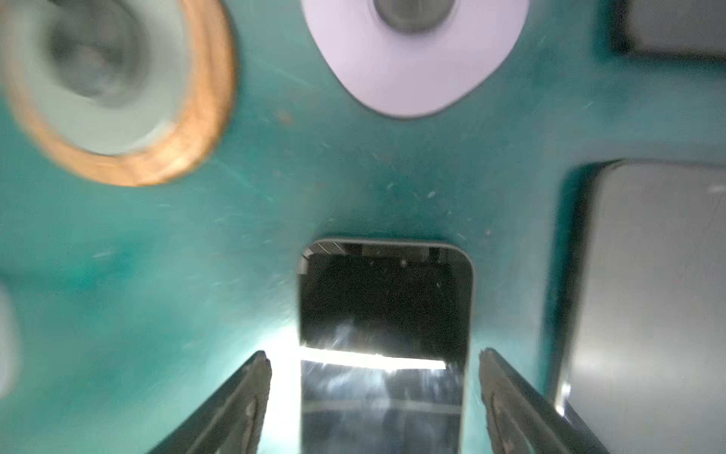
Say the depth of the green mat located at <157, 275>. Reply in plain English.

Roughly 4.7 inches.

Between the phone stand located at <412, 66> and the green mat located at <157, 275>, what's the distance? Reply in plain English.

About 5.6 inches, straight-line.

Between point <470, 359> and point <222, 359>, what's the distance? Reply in plain English.

Roughly 4.6 inches in a straight line.

